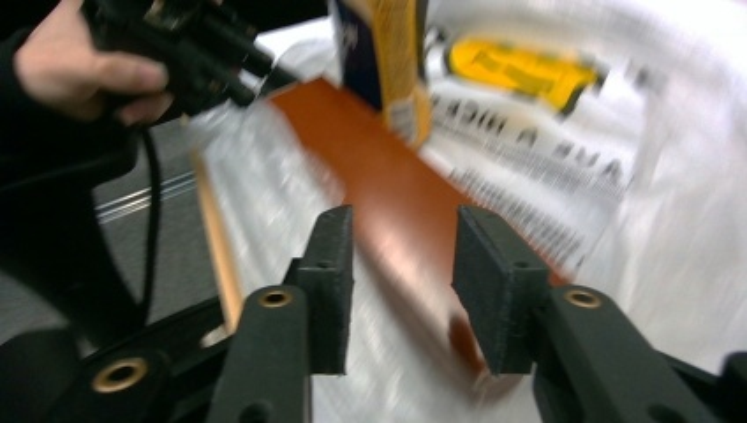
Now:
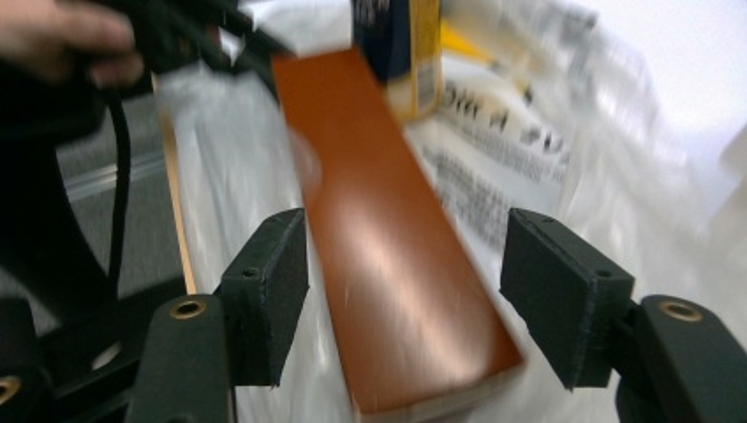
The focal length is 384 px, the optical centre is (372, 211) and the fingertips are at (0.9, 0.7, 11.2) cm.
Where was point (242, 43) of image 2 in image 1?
[262, 80]
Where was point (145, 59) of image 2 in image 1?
[175, 97]
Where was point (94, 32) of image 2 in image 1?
[130, 76]
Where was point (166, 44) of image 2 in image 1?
[196, 84]
